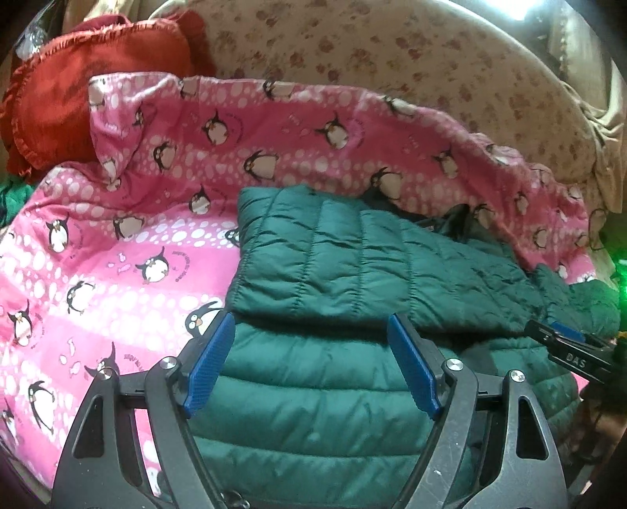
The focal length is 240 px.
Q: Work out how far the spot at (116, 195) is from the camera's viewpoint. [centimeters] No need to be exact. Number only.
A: 26
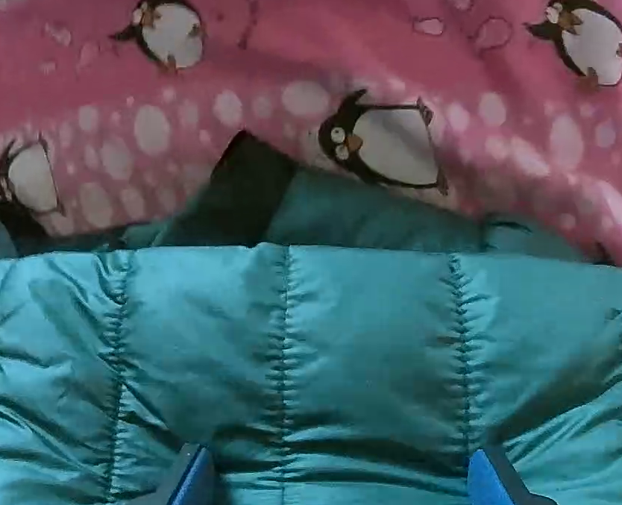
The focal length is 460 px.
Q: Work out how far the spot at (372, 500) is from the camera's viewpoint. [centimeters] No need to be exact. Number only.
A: 10
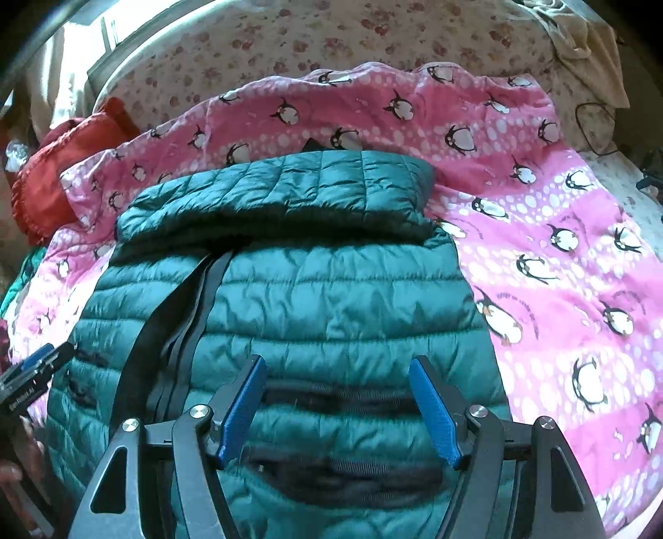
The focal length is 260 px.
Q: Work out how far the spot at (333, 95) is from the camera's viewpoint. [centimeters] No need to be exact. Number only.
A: 31
